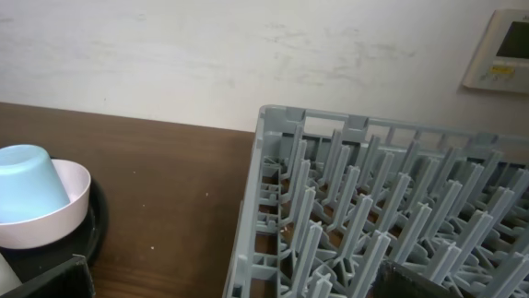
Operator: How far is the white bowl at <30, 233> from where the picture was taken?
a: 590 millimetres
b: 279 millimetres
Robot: b
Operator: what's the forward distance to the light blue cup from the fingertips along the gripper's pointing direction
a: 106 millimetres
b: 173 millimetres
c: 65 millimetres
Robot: b
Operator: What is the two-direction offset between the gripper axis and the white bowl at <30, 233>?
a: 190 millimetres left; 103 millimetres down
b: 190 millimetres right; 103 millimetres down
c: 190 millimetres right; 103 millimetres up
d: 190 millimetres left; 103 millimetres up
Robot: a
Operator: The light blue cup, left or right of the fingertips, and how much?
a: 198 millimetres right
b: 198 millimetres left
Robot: b
